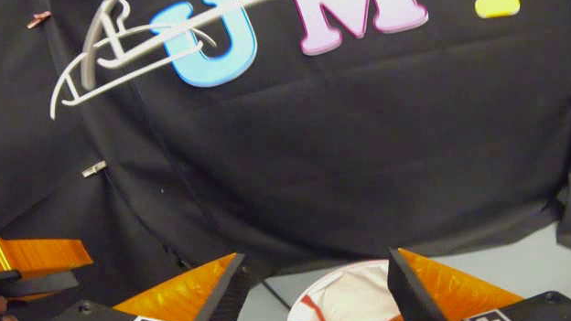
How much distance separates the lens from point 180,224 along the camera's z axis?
3.679 ft

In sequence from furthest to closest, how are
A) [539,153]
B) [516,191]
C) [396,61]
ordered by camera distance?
[516,191] > [539,153] > [396,61]

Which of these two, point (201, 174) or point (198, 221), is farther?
point (198, 221)

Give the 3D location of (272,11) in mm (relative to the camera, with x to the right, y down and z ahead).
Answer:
(-42, -424, 652)

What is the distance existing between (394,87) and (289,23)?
0.332 metres

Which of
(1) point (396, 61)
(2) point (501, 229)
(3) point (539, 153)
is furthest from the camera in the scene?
(2) point (501, 229)

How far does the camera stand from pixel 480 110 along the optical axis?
0.691 meters

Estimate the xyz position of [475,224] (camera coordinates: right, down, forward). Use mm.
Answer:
(754, 321, 982)

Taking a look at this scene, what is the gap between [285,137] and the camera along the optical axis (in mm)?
840

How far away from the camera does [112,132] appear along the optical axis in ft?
3.065

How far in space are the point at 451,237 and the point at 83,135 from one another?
1488 millimetres

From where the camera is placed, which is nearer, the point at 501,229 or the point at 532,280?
the point at 532,280

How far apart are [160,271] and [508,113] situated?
149.6 cm

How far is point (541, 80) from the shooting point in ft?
1.952

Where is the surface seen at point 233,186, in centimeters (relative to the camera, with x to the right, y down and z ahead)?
(-17.5, 10.0, 97.9)

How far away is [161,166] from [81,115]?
374mm

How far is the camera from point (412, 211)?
940 millimetres

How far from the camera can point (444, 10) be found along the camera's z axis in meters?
0.559

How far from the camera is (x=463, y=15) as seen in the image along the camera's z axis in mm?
554

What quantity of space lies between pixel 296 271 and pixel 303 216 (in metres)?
0.500

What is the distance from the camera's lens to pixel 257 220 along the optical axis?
1.099m

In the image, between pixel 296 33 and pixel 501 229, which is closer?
pixel 296 33

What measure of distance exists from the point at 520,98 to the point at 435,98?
0.981 feet
